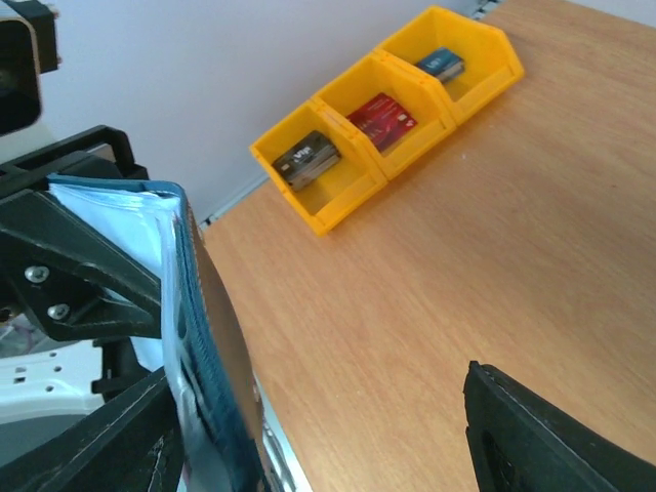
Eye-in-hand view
depth to the holder near column 195, row 338: 7.9 centimeters
depth of the point at column 358, row 179: 53.7 centimeters
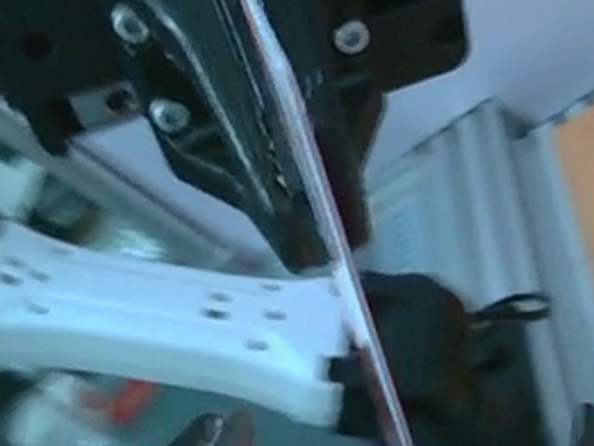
depth to the card near column 290, row 94: 12.4 centimeters
depth of the point at column 78, row 444: 86.1 centimeters
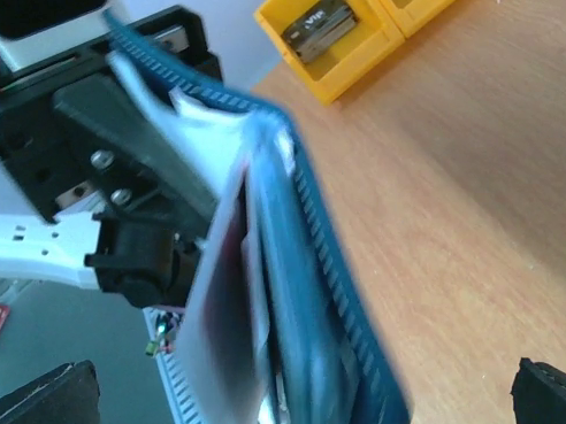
depth to the holder near column 322, row 300: 8.6 centimeters
depth of the point at column 2, row 290: 79.9 centimeters
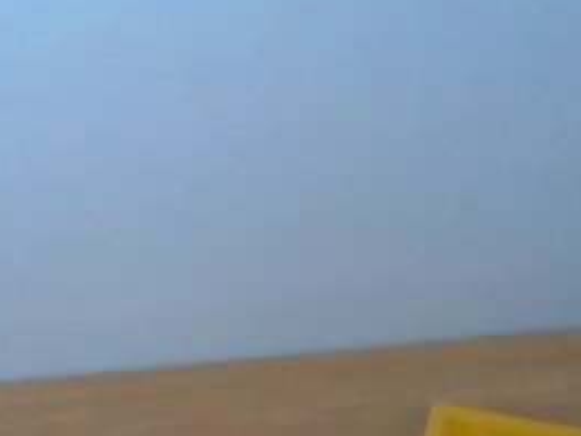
depth to the point at column 499, row 264: 68.6 centimeters
depth of the point at column 564, row 101: 62.1 centimeters
